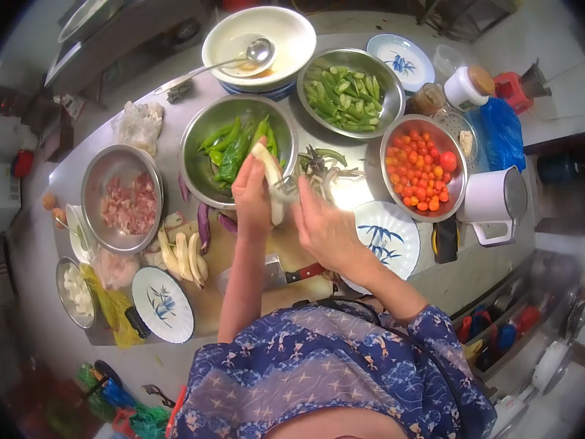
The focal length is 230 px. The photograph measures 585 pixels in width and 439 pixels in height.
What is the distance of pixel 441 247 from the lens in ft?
1.808

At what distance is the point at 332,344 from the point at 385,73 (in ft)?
2.310

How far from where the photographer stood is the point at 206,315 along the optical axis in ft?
1.897

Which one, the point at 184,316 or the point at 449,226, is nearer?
the point at 184,316

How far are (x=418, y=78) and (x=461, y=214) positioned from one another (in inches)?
17.67

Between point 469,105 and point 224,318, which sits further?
point 469,105

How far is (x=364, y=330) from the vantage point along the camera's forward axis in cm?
28.2

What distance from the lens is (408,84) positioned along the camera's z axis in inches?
21.25

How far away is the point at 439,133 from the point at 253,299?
0.693 meters

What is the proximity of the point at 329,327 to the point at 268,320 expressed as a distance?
0.105m

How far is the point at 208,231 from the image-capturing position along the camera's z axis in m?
0.520

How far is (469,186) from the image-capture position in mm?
474

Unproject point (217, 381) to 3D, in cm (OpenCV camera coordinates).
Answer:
(-9.0, 18.9, 20.4)

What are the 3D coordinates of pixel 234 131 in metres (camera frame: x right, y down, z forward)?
(-0.152, -0.227, 0.540)

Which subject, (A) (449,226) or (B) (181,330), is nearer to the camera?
(B) (181,330)

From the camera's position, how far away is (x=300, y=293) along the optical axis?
0.530m

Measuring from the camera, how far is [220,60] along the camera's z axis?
44.9 cm

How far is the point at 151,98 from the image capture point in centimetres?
53.9

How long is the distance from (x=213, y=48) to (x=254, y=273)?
21.55 inches

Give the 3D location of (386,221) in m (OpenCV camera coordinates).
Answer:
(0.244, 0.004, 0.547)

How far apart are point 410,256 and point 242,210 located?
0.442 metres
